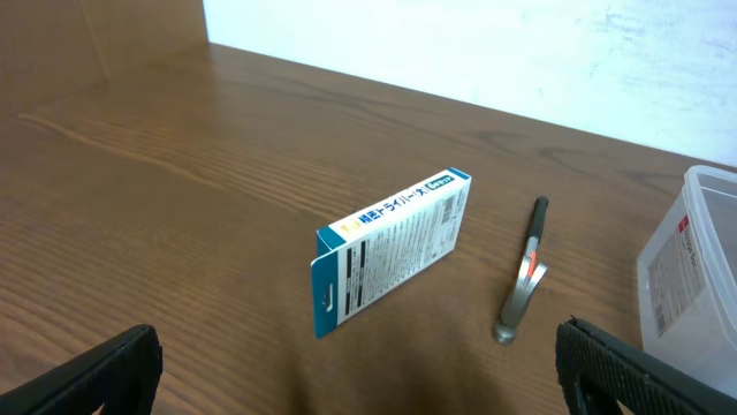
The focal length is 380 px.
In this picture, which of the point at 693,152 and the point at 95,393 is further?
the point at 693,152

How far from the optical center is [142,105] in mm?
490

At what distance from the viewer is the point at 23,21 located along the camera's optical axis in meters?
0.423

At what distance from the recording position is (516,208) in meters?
0.398

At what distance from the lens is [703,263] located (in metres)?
0.216

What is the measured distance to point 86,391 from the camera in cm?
6.6

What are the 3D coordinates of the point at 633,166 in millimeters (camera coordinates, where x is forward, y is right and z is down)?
(492, 349, -55)

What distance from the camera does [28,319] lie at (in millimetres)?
250

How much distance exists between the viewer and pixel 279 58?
66.9cm

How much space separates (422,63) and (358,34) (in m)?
0.113

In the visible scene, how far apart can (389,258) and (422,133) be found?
0.912 feet

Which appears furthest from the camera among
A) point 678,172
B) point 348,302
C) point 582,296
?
point 678,172

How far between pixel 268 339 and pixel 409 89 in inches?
18.88

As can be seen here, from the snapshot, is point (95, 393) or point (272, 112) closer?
point (95, 393)

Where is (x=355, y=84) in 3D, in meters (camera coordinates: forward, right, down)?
(0.608, -0.025, -0.201)

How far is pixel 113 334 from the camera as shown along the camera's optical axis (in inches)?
9.77

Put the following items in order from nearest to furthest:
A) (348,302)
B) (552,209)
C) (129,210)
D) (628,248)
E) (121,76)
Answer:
(348,302), (129,210), (628,248), (552,209), (121,76)

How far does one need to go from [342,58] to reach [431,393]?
0.547m

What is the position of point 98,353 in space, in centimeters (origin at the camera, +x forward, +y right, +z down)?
(7.3, -5.4, 2.9)

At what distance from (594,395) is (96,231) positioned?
0.368 metres

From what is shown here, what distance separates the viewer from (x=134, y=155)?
0.405 m

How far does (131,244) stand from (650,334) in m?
0.409

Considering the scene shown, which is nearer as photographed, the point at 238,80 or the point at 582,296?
the point at 582,296
